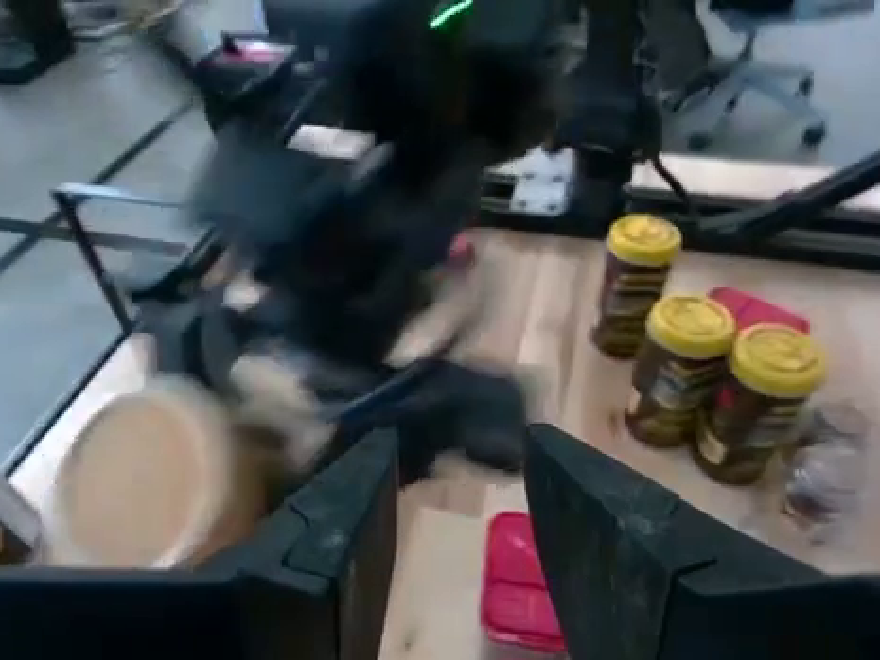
Before I do anything, I need to know how wide the tan-lidded spice jar at 689,324 is.
Approximately 52 mm
What's the distance between the tan-lidded spice jar at 689,324 and the tan-lidded seasoning jar at 776,360?
Approximately 51 mm
